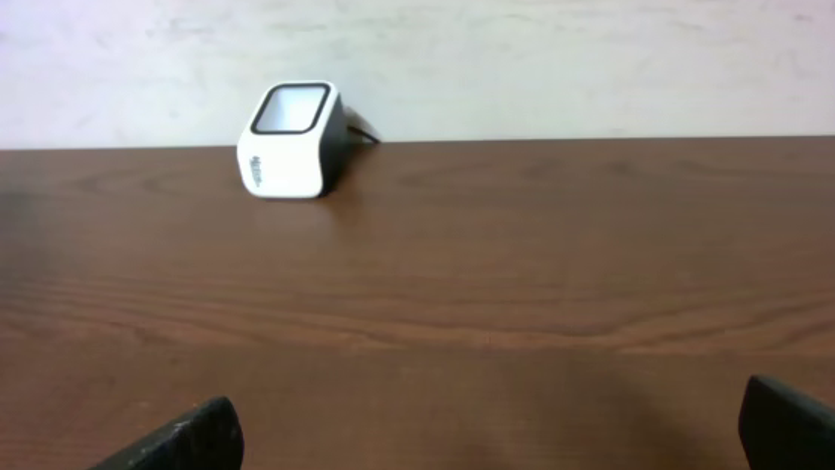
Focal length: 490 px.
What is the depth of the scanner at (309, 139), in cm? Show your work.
Actual size ≈ 11.5 cm
Edge pixels: (239, 139), (348, 139)
Size in pixels = 348 − 239 = 109 px
Depth = focal length × actual size ÷ size in pixels = 490 × 11.5 ÷ 109 = 51.7 cm
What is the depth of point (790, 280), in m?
0.367
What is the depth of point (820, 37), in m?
0.524
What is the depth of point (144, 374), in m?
0.318
